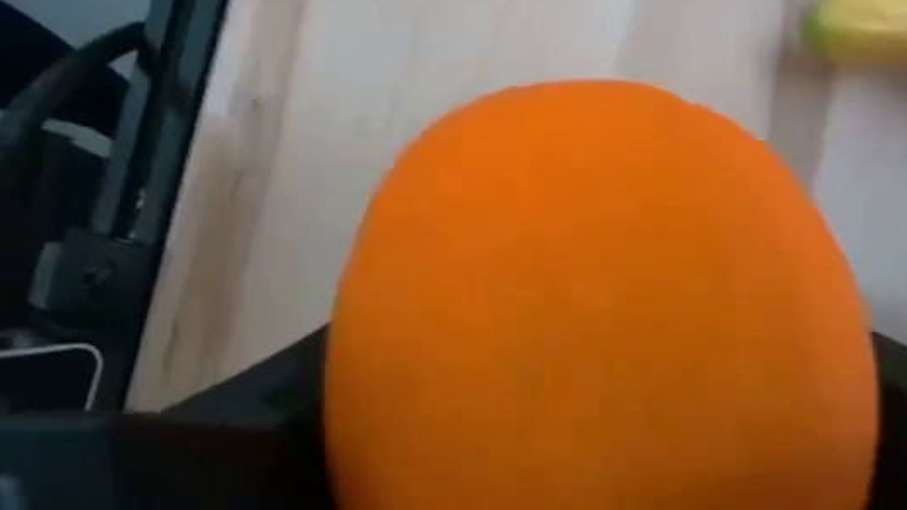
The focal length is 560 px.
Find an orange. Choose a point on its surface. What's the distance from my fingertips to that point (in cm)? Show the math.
Where the fingertips would meet: pixel (571, 298), depth ≈ 10.9 cm
Orange: pixel (598, 349), depth ≈ 6.3 cm
Ahead = object depth - fingertip depth = 6.3 - 10.9 = -4.6 cm
Right of the fingertips ≈ -0.1 cm
Down from the fingertips ≈ -0.2 cm
Total distance = √(ahead² + right² + down²) = √((-4.6)² + (-0.1)² + (-0.2)²) = 4.6 cm
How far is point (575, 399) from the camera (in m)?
0.062
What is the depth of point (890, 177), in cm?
12.1
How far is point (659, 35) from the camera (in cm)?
13.7
